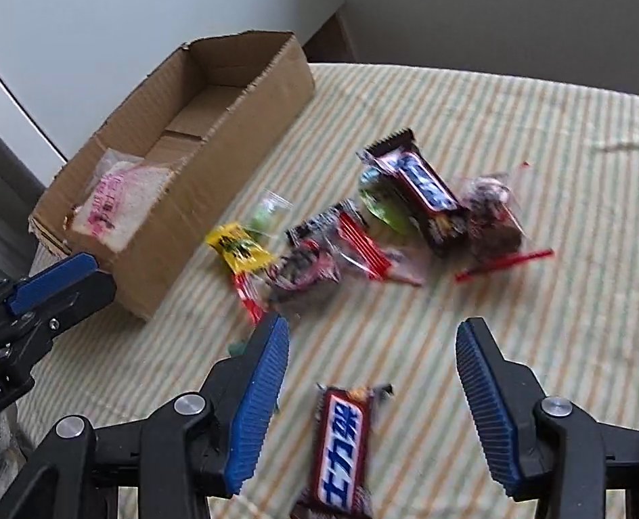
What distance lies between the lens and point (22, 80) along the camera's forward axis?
1.056ft

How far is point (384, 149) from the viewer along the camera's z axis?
25.8cm

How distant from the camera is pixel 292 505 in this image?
19.1cm

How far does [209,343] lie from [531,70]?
746mm

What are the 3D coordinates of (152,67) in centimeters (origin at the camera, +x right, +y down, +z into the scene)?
(-21.9, -23.6, 46.0)

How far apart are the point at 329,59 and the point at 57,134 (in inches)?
25.36

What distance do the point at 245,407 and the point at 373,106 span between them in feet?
0.973

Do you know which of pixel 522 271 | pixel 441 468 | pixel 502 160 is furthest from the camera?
pixel 502 160

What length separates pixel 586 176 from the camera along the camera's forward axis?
0.230 meters

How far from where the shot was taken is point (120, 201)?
0.968 feet

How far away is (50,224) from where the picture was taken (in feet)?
1.092

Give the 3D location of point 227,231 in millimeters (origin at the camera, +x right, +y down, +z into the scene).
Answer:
(-64, -19, 288)

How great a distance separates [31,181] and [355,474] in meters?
0.423

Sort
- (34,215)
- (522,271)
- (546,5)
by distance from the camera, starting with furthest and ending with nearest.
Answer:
(546,5) > (34,215) > (522,271)

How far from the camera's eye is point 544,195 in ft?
0.772

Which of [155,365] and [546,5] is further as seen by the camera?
[546,5]

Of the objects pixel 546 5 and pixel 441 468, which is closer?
pixel 441 468

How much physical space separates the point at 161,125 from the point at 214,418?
39.9 centimetres

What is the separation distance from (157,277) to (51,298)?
110 mm

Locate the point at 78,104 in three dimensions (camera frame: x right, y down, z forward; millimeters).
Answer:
(-279, -164, 391)

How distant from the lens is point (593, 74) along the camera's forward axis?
59.1cm

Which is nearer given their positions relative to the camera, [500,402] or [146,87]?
[500,402]

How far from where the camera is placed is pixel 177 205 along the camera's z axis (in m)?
0.266
